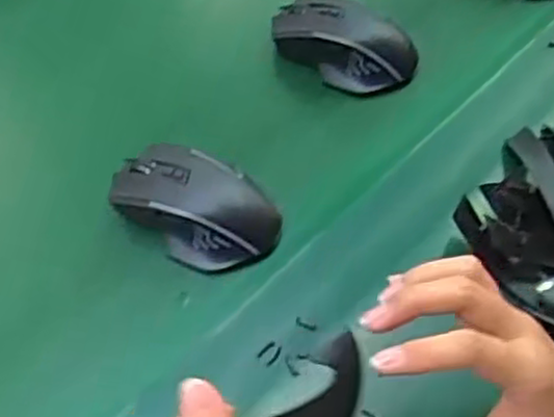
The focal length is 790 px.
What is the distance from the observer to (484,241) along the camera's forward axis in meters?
0.486

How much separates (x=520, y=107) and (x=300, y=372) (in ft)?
0.905

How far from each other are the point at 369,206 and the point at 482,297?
0.676ft

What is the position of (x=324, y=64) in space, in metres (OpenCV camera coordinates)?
(0.037, -0.111, 0.611)

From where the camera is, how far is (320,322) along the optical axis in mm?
494

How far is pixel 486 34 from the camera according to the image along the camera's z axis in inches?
25.07

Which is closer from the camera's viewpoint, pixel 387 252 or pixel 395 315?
pixel 395 315

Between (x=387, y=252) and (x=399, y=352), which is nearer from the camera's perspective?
(x=399, y=352)

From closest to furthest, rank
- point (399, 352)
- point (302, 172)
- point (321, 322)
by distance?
point (399, 352), point (321, 322), point (302, 172)

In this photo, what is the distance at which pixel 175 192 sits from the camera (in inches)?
20.48

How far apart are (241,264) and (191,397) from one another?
199 millimetres

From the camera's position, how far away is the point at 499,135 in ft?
1.903

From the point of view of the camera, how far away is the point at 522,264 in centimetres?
49.2

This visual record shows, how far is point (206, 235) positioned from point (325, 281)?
0.274 ft

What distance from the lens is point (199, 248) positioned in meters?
0.524

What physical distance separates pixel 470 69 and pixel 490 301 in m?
0.319

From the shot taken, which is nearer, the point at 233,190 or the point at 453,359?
the point at 453,359

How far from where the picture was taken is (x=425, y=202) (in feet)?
1.821

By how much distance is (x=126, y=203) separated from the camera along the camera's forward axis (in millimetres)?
529

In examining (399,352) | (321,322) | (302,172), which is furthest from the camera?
(302,172)

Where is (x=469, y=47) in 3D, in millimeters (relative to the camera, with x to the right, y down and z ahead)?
(156, -131, 632)

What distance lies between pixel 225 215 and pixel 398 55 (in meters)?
0.205

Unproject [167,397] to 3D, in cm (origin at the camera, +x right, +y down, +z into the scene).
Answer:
(-6.3, 11.0, 46.5)
